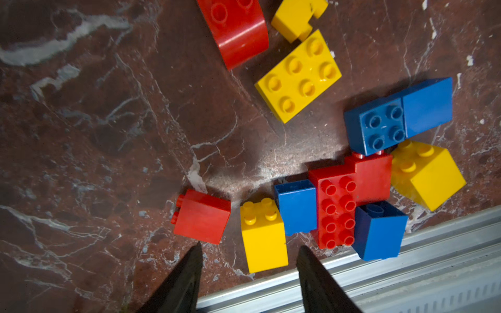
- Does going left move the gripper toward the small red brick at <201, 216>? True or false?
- true
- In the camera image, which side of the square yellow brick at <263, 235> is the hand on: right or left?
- left
